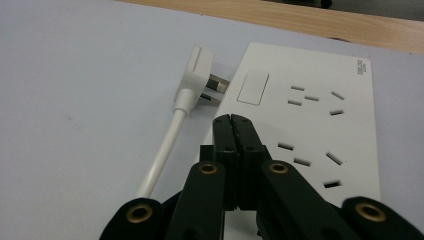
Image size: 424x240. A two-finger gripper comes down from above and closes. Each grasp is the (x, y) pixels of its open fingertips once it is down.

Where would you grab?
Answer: [[160, 118], [206, 132]]

